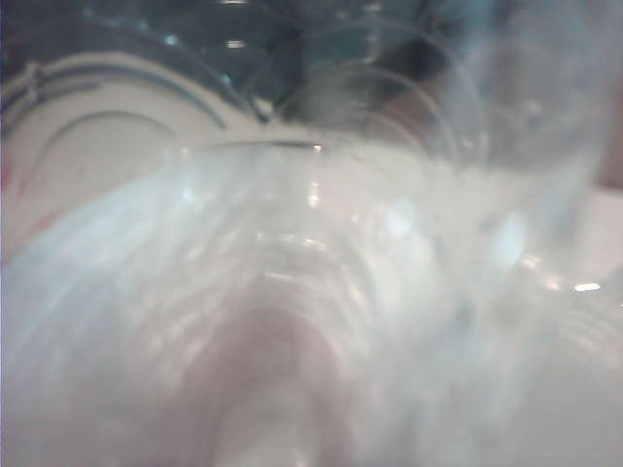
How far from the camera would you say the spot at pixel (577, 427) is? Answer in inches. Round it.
~7 inches.
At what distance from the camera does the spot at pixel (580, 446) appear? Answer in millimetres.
~174 millimetres.
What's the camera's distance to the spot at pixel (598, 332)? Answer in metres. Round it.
~0.22 metres.
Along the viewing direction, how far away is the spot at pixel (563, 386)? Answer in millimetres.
~194 millimetres.
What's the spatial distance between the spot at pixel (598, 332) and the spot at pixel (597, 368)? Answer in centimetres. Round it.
~2 centimetres.
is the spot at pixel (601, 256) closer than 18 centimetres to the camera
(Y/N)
N.
